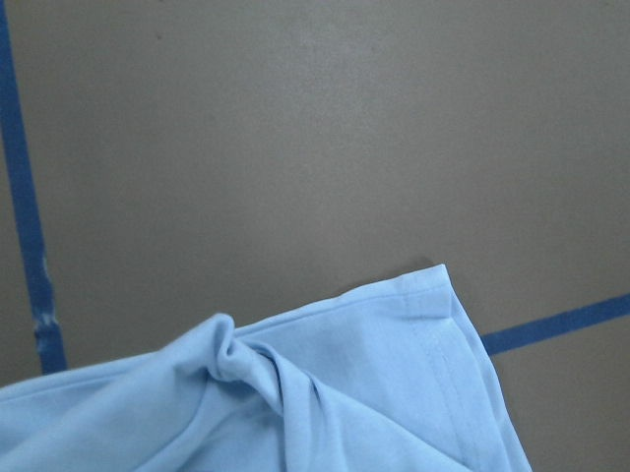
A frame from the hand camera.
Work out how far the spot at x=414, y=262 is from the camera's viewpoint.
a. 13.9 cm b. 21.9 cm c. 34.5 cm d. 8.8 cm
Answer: b
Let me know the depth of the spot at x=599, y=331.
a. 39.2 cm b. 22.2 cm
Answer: b
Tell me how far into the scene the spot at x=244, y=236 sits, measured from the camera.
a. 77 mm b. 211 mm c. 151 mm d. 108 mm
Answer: b
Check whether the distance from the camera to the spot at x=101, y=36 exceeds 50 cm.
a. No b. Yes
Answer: a
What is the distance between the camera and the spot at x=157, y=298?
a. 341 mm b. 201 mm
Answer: b
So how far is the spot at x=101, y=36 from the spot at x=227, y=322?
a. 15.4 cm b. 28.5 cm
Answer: a
